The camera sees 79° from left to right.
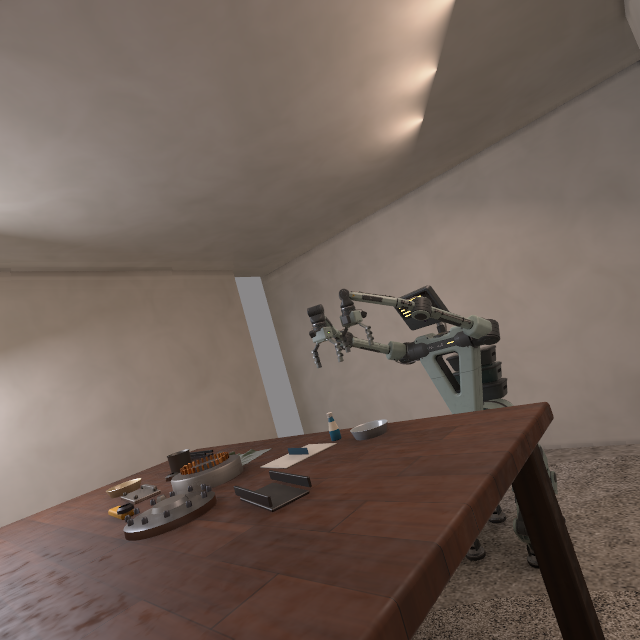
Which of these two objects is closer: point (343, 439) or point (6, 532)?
point (343, 439)

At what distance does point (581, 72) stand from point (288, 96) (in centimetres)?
178.9

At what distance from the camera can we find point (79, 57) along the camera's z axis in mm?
1286

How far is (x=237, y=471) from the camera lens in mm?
1439

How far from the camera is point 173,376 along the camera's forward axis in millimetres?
3254

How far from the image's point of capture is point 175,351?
333.0 cm

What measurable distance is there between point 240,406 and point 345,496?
288.8 cm

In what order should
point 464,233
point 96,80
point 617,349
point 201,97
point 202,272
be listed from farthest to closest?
1. point 202,272
2. point 464,233
3. point 617,349
4. point 201,97
5. point 96,80

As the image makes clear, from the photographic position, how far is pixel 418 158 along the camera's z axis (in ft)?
8.99

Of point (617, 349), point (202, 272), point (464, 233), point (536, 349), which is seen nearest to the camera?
point (617, 349)

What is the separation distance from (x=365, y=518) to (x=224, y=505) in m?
0.53

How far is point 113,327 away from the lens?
9.905ft

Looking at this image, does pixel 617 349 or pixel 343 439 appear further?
pixel 617 349

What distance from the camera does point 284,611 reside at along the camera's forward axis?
527mm

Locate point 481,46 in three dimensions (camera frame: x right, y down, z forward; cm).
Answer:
(74.7, -126.4, 179.4)

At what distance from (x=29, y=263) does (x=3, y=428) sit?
1.07 metres

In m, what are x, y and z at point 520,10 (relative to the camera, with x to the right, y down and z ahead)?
(0.850, -1.312, 1.644)

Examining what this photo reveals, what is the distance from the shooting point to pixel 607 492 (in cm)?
202.5

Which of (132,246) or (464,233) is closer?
(132,246)

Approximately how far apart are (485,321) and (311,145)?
1.35 metres

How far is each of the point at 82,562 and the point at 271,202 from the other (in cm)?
230.5

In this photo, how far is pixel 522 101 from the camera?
7.821ft

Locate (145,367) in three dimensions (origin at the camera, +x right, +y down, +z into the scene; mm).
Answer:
(-1398, 380, 3108)
